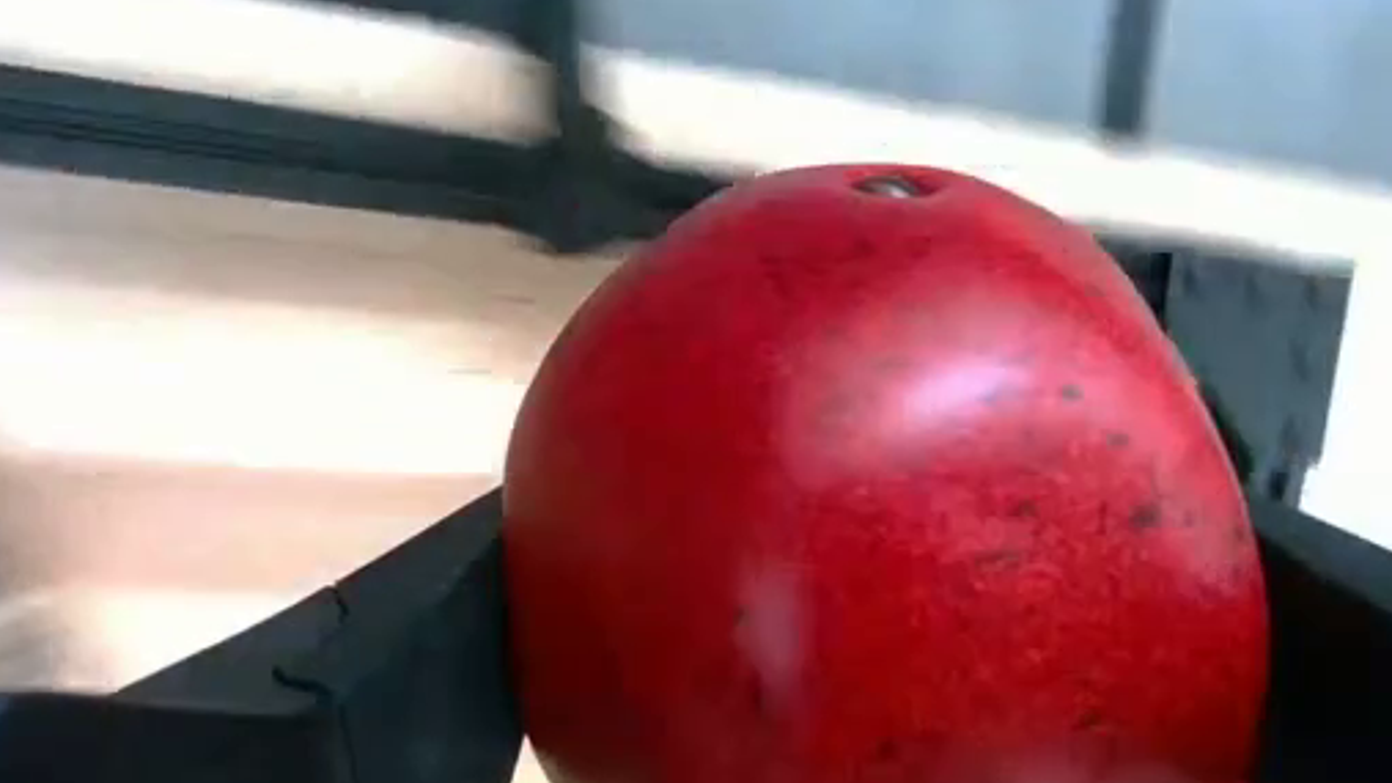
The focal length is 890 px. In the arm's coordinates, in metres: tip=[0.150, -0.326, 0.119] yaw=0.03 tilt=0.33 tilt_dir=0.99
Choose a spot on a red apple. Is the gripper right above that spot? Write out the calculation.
Red apple: pixel (890, 512)
Spot straight below the gripper: (859, 503)
Error right in the picture: about -0.010 m (measured parallel to the ground, though from here the point appears right of the landing spot)
Error up in the picture: about 0.010 m
Picture right, in the arm's axes = (cos(yaw), sin(yaw)) = (cos(0.03), sin(0.03)) = (1.000, 0.030)
Picture up, in the arm's axes = (-sin(yaw), cos(yaw)) = (-0.030, 1.000)
Move = error right * picture right + error up * picture up = -0.010 * (1.000, 0.030) + 0.010 * (-0.030, 1.000) = (-0.010, 0.010) m
Target = tip + move = (0.150, -0.326) + (-0.010, 0.010) = (0.140, -0.316) m
Length of the move = sqrt((-0.010)^2 + 0.010^2) = 0.014 m
Lined up (within 0.02 m)? 0.014 < 0.02, so yes
